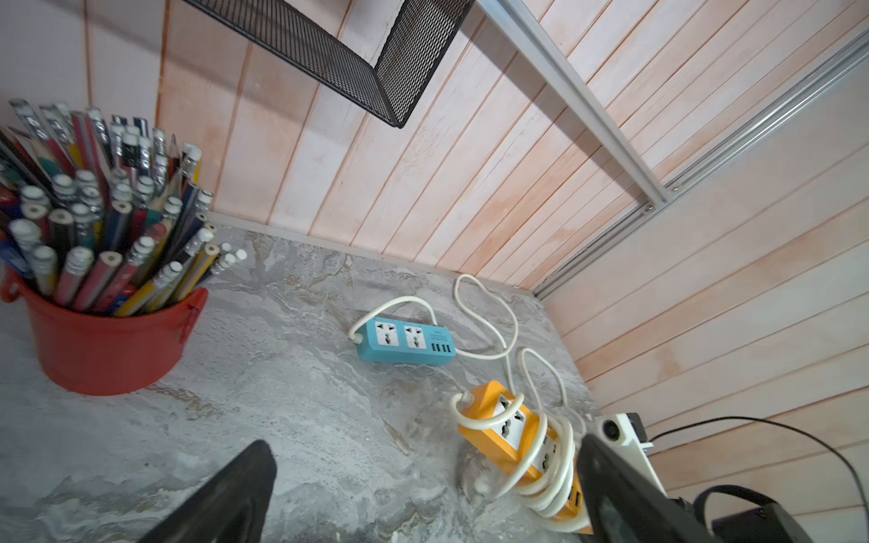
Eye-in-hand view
forward distance from the gripper tips along the tool axis to the power strip seen at column 396, row 342: 10.9 in.
the power strip seen at column 396, row 342 side relative to gripper (left/right): Left.
